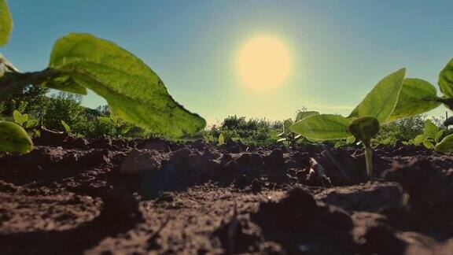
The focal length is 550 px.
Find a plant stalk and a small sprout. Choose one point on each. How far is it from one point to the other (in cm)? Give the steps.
Plant stalk: pixel (369, 160), depth: about 38.3 cm
Small sprout: pixel (366, 137), depth: about 37.9 cm
Offset in the image plane: about 1.6 cm
Depth offset = 38.3 - 37.9 = 0.4 cm
Distance = sqrt(offset in the image plane^2 + depth offset^2) = sqrt(1.6^2 + 0.4^2) = 1.6 cm
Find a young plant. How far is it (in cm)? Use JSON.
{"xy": [358, 117], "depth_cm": 40.1}
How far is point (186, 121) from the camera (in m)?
0.353
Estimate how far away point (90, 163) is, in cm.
48.0
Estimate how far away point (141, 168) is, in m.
0.458
